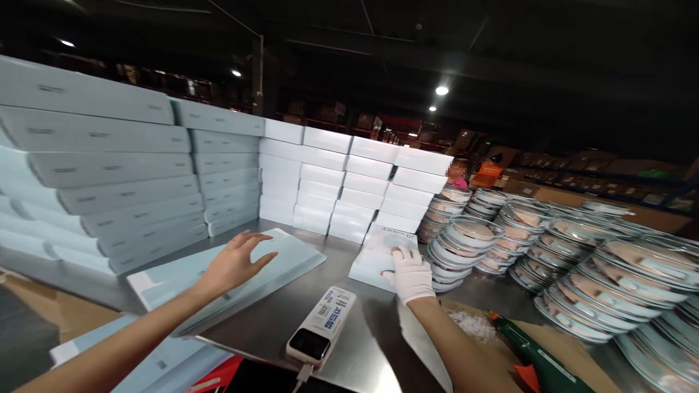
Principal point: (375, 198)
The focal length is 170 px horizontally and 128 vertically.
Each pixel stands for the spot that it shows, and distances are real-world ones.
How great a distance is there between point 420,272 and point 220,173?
608 millimetres

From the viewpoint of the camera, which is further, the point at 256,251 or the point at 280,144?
the point at 280,144

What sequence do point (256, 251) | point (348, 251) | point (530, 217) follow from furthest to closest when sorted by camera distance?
1. point (348, 251)
2. point (530, 217)
3. point (256, 251)

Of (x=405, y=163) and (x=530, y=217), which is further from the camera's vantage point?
(x=530, y=217)

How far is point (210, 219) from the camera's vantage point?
0.512 metres

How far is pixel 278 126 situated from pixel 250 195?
1.076 feet

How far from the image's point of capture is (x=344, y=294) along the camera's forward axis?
39.3cm

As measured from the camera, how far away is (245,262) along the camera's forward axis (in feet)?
0.979

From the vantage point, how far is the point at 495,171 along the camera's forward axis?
137.22 inches

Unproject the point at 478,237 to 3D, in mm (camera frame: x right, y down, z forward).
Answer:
(255, 128, 428)

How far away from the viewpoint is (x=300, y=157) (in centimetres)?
54.7

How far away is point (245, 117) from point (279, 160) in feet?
0.545

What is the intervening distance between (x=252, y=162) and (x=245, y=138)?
11.7cm

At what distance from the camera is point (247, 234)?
13.81 inches

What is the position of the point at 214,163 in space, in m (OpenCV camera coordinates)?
(-0.417, -0.117, 0.447)

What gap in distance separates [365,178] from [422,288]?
1.273 ft

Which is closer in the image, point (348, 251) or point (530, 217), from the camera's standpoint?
point (530, 217)

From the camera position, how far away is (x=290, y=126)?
500 millimetres

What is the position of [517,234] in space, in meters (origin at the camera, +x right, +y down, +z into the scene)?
(0.449, 0.154, 0.546)

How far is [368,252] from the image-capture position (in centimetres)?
45.2

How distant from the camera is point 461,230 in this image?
45.1 cm

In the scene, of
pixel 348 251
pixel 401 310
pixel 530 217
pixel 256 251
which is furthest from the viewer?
pixel 348 251

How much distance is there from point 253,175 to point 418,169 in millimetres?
533
